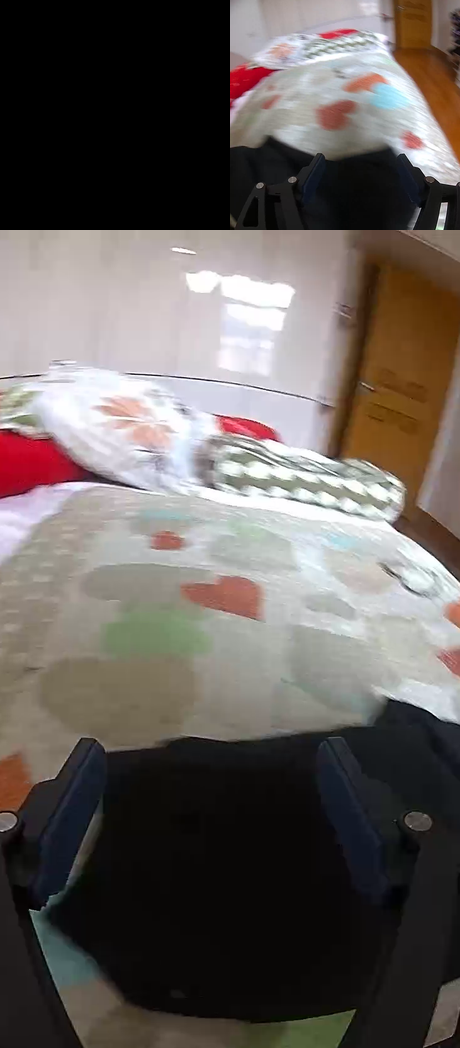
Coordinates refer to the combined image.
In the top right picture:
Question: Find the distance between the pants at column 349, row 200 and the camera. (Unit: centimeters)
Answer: 13.5

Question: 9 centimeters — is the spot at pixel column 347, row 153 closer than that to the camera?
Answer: No

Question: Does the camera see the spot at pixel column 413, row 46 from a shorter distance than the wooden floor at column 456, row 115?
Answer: No

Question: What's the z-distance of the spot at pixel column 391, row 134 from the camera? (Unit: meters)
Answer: 0.201

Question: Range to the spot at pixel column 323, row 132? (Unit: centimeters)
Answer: 23.4

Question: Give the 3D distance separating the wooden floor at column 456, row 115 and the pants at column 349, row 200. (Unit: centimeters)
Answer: 119.0

